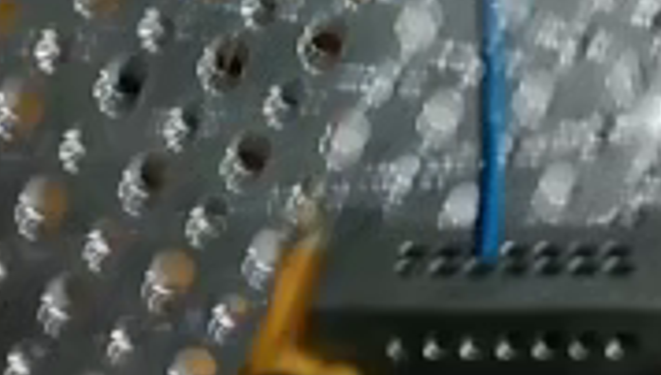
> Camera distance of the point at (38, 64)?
9.0 inches.
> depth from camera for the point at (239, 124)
That's 9.0 inches.
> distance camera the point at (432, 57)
About 8.9 inches from the camera.
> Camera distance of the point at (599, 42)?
Looks like 8.8 inches.
